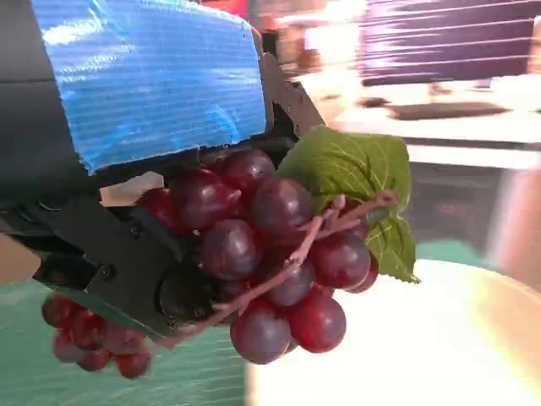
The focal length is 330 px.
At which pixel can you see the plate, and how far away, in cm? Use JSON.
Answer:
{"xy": [380, 355], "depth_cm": 27.9}

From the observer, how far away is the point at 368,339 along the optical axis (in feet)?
0.96

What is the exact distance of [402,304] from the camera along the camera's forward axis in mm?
324

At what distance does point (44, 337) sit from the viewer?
31.2 centimetres

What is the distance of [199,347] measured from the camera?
0.30 meters

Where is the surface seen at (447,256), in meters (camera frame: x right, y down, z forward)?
(0.236, 0.068, 0.436)

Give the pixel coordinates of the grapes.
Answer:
(262, 254)

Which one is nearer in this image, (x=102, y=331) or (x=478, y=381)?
(x=102, y=331)

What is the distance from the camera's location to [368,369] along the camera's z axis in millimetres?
266

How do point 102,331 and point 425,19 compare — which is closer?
point 102,331

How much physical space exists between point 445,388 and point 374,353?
2.18 inches

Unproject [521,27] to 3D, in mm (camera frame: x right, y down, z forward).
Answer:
(898, -631, 1170)

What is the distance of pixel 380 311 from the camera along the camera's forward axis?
1.041 ft

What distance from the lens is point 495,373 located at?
10.32 inches

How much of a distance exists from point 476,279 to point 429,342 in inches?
2.93

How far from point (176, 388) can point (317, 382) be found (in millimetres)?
110

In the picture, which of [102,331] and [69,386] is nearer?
[102,331]

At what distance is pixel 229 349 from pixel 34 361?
0.560 feet

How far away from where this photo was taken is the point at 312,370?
0.840 feet
